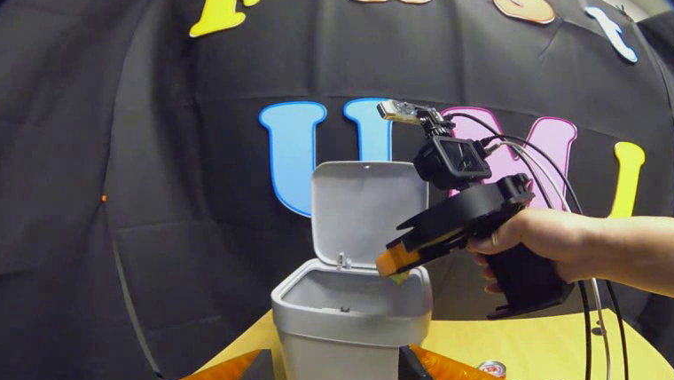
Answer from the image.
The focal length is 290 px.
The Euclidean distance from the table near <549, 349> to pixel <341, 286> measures 607 millimeters.
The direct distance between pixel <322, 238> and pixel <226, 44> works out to 639 millimeters.
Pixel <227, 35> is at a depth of 638 millimeters.
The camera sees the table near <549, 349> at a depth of 465 millimeters.
